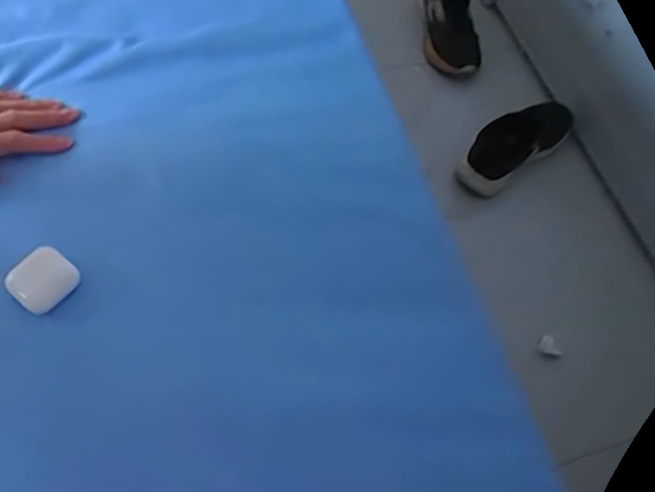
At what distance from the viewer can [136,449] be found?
1.326 feet

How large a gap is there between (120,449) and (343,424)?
15.6 centimetres

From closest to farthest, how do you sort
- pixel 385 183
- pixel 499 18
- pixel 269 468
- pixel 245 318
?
pixel 269 468
pixel 245 318
pixel 385 183
pixel 499 18

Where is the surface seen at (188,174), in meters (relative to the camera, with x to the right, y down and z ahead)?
(-0.121, -0.062, 0.505)

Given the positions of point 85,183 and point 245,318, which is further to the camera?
point 85,183

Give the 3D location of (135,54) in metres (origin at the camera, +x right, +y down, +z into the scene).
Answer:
(-0.187, -0.187, 0.565)

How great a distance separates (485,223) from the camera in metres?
1.080

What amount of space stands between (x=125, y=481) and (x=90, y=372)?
8.3 cm

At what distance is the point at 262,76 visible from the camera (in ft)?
1.827

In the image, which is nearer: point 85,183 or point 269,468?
point 269,468

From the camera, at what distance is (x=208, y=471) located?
1.313 feet

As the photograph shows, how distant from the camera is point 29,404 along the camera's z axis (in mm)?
408

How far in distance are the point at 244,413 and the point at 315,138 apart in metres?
0.241

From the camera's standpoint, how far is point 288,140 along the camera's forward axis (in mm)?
518

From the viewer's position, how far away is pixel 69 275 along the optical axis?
1.437 feet

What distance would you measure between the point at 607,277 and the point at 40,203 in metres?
0.852

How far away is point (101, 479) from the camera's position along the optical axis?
39.1 centimetres

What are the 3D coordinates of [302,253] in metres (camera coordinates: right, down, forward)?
(-0.020, 0.006, 0.470)

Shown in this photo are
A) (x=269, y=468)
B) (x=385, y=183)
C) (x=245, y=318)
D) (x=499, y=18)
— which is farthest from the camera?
(x=499, y=18)

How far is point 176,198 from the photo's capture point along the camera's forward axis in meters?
0.494

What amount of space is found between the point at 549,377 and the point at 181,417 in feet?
2.290

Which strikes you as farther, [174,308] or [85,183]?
[85,183]

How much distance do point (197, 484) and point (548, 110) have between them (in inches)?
38.62
